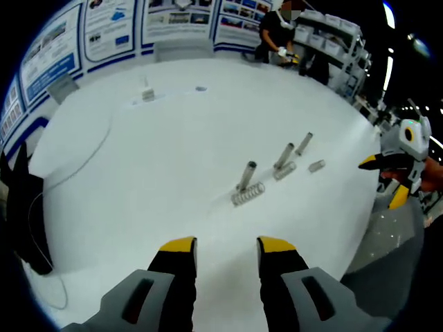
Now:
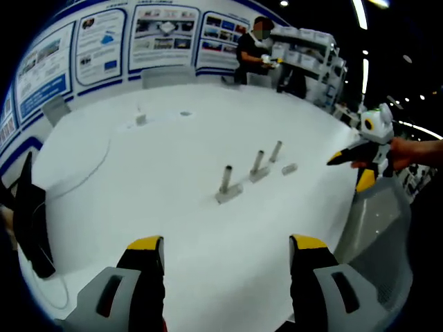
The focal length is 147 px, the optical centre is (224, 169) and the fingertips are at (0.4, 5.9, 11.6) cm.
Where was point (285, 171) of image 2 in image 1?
[312, 168]
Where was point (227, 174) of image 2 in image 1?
[249, 173]
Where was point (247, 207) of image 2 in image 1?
[268, 213]
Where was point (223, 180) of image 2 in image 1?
[243, 179]
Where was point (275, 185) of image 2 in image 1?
[300, 185]
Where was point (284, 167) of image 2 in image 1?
[312, 164]
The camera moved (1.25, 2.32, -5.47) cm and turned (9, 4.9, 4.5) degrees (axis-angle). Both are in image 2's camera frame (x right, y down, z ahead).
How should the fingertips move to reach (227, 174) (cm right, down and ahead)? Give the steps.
In image 1: (249, 173)
Lens distortion: small
Without the rotation = (249, 173) rotated by (-9, -4.9, -4.5) degrees = (238, 195)
Shift in y = 195 - 174 = 21 px
Pixels from centre = 195 - 169 = 26 px
Depth = (focal length * move down - pixels from centre * move ahead) / shift = (147 * 2.32 - 26 * (-5.47)) / 21 = (341.04 - (-142.22)) / 21 = 483.26 / 21 = 23.0 cm
Right of the camera = (x - centre x) * depth / focal length = (227 - 224) * 23.0 / 147 = 0.5 cm
Down from the camera = (y - centre y) * depth / focal length = (174 - 169) * 23.0 / 147 = 0.8 cm
From the fingertips = (right, down, depth) - fingertips = (0.5, 0.8, 23.0) - (0.4, 5.9, 11.6) = (0.1, -5.1, 11.4) cm
Between the fingers? no
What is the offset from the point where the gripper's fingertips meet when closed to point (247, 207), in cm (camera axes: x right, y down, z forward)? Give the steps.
In image 1: (268, 213)
Lens distortion: small
Without the rotation = (268, 213) rotated by (-9, -4.9, -4.5) degrees = (261, 235)
Shift in y = 235 - 207 = 28 px
Pixels from centre = 235 - 169 = 66 px
Depth = (focal length * move down - pixels from centre * move ahead) / shift = (147 * 2.32 - 66 * (-5.47)) / 28 = (341.04 - (-361.02)) / 28 = 702.06 / 28 = 25.1 cm
Right of the camera ≈ 4.1 cm
Down from the camera ≈ 6.8 cm
From the fingertips = (right, down, depth) - fingertips = (4.1, 6.8, 25.1) - (0.4, 5.9, 11.6) = (3.7, 0.9, 13.5) cm
Between the fingers? no
